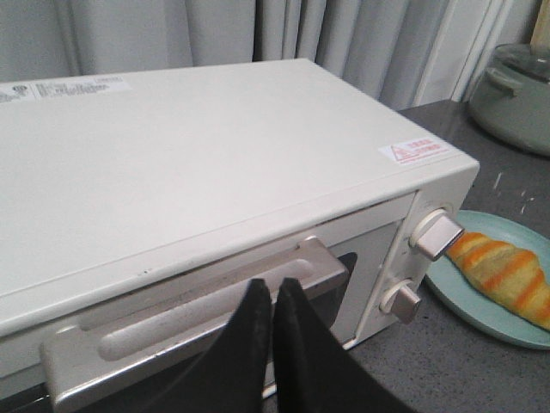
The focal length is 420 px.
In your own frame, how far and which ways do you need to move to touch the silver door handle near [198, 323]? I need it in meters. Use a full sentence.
The TCP reaches the silver door handle near [198, 323] after a tool-frame translation of 0.030 m to the left, 0.041 m down and 0.047 m forward.
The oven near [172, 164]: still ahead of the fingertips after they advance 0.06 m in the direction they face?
Yes
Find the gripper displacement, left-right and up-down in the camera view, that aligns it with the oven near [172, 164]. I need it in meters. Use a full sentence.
Lining the jaws up with the oven near [172, 164] requires a translation of 0.055 m to the left and 0.002 m up.
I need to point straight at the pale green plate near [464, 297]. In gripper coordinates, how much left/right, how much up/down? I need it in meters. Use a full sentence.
To line the gripper up with the pale green plate near [464, 297] in its own frame, it should move 0.203 m to the right and 0.191 m down.
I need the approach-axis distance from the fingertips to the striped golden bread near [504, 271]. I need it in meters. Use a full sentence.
Along the gripper's pointing direction, the striped golden bread near [504, 271] lies ahead of the fingertips by 0.285 m.
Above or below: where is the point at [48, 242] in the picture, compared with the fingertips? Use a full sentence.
In the picture, the point at [48, 242] is above the fingertips.
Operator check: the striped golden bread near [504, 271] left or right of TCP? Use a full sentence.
The striped golden bread near [504, 271] lies to the gripper's right.
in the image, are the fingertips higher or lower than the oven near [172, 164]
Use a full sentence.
The fingertips are lower in the image.
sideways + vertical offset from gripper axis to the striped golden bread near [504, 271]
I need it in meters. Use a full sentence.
To line the gripper up with the striped golden bread near [504, 271] in its own frame, it should move 0.242 m to the right and 0.163 m down.
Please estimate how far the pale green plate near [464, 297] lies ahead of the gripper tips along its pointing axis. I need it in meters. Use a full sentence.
The forward offset of the pale green plate near [464, 297] from the gripper's fingertips along the approach axis is 0.280 m.
